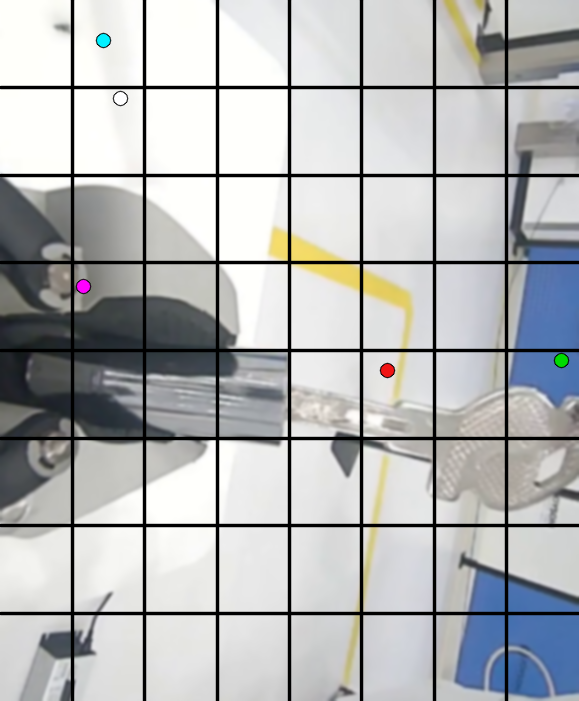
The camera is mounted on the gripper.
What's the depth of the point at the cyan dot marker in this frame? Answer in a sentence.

The estimated depth of the point at the cyan dot marker from the camera is 0.41 m.

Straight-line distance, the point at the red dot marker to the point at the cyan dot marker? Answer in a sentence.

Going straight from the point at the red dot marker to the point at the cyan dot marker covers 2.69 m.

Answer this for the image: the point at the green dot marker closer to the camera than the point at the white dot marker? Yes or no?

no

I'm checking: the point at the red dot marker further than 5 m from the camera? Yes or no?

no

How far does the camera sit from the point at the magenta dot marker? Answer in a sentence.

The point at the magenta dot marker sits 0.09 m from the camera.

